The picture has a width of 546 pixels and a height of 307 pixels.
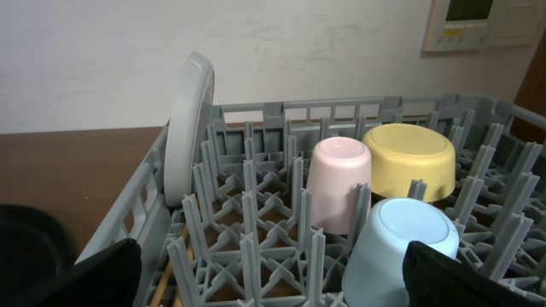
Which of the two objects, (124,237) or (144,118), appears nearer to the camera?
(124,237)

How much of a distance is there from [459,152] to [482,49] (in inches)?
10.33

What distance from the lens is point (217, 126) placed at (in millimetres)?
439

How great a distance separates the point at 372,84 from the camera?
0.579 m

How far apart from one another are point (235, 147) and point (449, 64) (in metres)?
0.467

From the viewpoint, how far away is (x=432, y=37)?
0.529 metres

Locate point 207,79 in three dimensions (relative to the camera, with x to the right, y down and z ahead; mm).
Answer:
(-65, -75, 286)

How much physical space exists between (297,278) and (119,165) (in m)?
0.373

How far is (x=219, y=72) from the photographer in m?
0.561

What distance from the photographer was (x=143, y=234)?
25.8 cm

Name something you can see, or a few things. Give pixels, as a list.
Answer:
- dishwasher rack (256, 111)
- light-blue cup (401, 252)

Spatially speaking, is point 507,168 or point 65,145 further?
point 65,145

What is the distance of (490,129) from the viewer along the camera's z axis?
0.400 meters

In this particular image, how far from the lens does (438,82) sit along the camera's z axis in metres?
0.579

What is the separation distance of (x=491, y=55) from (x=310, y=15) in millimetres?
379

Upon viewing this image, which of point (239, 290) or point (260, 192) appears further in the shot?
point (260, 192)

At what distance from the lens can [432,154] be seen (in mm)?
289

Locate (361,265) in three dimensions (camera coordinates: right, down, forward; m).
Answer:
(0.064, 0.080, 0.196)
